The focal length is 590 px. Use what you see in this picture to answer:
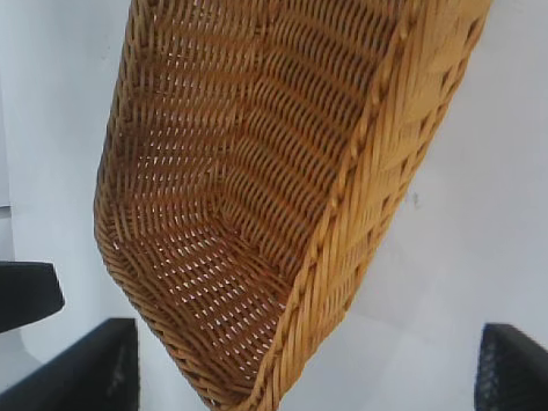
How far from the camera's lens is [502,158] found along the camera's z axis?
0.265 m

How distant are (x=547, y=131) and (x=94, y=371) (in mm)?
219

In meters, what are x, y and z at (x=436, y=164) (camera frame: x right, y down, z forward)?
(0.080, -0.020, 0.289)

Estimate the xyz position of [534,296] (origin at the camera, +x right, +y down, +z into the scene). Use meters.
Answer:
(0.117, 0.041, 0.261)

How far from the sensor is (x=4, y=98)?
652 millimetres

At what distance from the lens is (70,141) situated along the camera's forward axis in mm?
554

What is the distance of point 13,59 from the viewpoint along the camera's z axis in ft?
2.062

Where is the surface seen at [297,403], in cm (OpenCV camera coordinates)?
(1.5, 12.4, 37.1)

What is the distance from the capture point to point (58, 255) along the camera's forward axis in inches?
22.90

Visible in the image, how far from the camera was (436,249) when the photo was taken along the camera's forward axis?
29.4 centimetres

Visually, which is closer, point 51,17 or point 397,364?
point 397,364

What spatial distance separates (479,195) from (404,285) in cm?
6.4

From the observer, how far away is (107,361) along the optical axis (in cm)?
10.3

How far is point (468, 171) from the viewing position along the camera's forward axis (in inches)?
10.93

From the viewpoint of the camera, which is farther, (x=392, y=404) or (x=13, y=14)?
(x=13, y=14)

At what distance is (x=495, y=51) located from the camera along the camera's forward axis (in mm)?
265

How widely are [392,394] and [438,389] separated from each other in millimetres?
30

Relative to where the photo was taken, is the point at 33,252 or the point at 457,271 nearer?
the point at 457,271

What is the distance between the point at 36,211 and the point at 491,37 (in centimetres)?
48.8

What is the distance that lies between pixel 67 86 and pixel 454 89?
0.388 meters

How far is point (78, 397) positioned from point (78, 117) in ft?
1.583

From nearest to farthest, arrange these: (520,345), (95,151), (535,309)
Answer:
(520,345) → (535,309) → (95,151)

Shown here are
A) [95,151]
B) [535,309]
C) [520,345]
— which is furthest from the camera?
[95,151]
